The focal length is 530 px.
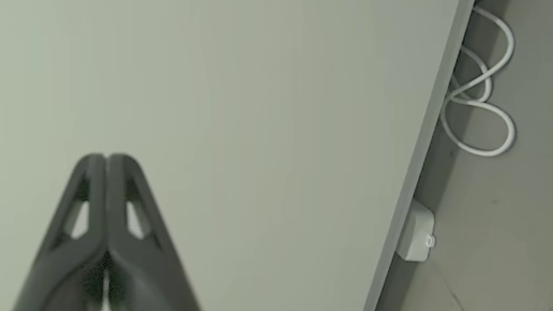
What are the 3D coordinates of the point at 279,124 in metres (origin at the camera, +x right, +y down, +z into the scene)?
(0.001, -0.045, 0.793)

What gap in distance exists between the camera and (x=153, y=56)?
0.692 metres

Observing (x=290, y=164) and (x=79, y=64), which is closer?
(x=79, y=64)

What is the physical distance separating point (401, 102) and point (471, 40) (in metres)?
0.149

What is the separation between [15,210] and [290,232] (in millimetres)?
447

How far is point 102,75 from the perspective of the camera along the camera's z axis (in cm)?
68.5

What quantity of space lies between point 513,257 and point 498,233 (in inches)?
1.62

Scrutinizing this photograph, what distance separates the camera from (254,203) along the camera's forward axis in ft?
2.800

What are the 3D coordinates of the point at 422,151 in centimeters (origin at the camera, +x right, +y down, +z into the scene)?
(20.6, -0.6, 87.2)

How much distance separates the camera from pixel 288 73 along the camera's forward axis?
755 millimetres

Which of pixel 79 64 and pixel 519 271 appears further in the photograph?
pixel 519 271

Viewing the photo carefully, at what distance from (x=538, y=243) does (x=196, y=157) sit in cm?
44.1

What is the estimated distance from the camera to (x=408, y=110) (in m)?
0.832

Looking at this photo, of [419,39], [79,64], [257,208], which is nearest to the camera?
[79,64]

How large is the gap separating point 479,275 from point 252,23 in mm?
490

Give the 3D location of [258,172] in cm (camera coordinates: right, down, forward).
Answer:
(-2.9, 2.5, 82.6)

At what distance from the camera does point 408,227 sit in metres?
0.977

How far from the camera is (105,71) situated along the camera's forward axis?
2.240 feet

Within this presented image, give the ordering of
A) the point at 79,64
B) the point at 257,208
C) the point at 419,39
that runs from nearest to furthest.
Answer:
the point at 79,64 → the point at 419,39 → the point at 257,208

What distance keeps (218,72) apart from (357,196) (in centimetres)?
31.3

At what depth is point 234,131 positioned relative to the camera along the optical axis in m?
0.779

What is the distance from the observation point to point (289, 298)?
97.6 cm
